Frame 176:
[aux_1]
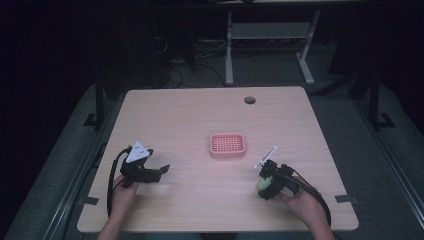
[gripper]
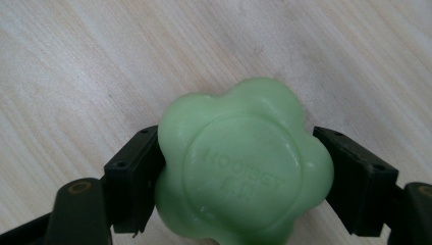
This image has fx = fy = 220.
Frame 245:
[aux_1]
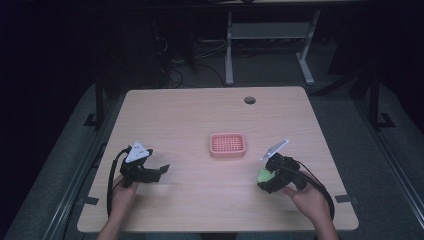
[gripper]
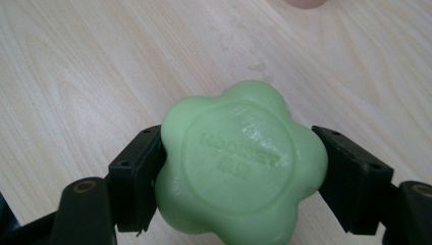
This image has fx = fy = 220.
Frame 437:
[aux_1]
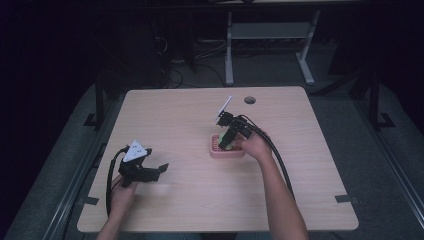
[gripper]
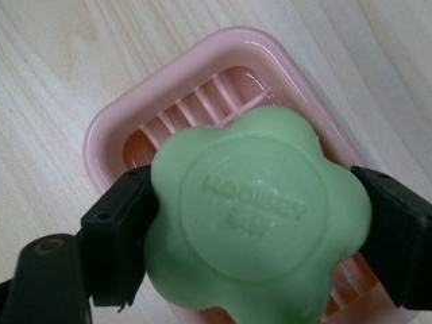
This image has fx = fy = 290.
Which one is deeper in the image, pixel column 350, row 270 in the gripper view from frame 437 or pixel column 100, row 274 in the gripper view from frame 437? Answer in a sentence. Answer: The farther one is pixel column 350, row 270 in the gripper view from frame 437.
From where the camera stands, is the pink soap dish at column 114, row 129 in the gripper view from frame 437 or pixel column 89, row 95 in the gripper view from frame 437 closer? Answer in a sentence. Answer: The pink soap dish at column 114, row 129 in the gripper view from frame 437 is the nearer one.
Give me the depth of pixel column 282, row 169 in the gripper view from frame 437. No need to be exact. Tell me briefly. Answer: Depth: 3 inches.
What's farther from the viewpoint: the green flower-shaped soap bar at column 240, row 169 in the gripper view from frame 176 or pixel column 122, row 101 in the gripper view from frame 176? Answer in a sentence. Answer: Pixel column 122, row 101 in the gripper view from frame 176 is further away.
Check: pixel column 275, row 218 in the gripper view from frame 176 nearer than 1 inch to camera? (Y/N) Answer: N
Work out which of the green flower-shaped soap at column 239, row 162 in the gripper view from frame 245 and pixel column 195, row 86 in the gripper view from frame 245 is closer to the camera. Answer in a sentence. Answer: The closer one is the green flower-shaped soap at column 239, row 162 in the gripper view from frame 245.
